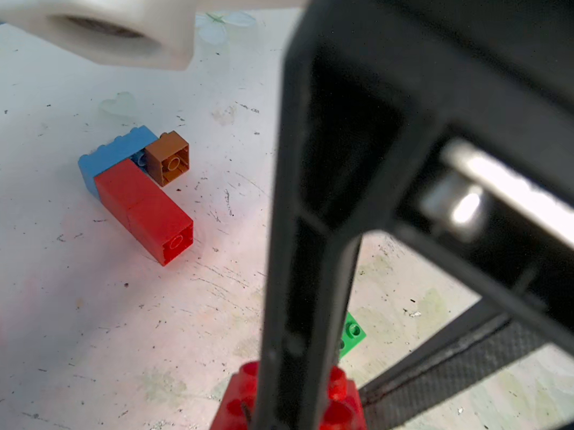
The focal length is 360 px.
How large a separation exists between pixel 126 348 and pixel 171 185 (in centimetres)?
13.5

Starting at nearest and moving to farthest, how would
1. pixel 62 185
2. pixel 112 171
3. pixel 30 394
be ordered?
pixel 30 394, pixel 112 171, pixel 62 185

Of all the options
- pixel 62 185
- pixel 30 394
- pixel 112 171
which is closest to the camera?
pixel 30 394

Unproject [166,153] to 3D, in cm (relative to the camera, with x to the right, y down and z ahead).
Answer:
(-10.0, -4.6, 30.3)

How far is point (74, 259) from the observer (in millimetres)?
271

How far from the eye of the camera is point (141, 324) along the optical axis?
257mm

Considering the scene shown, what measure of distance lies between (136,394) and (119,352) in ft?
0.10

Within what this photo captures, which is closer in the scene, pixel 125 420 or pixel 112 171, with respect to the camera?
pixel 125 420

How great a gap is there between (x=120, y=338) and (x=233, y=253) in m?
0.10

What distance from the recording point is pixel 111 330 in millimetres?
251

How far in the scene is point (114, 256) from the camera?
0.28 m

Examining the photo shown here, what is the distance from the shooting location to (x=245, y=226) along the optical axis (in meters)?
0.32

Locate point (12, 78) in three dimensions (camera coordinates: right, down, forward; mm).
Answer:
(-255, -118, 347)

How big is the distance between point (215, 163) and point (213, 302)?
0.428 feet

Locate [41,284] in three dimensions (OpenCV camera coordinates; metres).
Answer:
(-0.177, 0.047, 0.257)

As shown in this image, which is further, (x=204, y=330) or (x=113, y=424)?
(x=204, y=330)

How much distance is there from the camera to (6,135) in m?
0.32

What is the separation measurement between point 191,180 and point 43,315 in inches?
5.92

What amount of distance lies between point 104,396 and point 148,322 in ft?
0.17

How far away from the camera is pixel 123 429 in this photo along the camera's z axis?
221 mm

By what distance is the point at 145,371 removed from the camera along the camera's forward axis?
241 millimetres

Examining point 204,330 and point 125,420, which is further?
point 204,330

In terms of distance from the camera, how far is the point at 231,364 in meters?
0.26
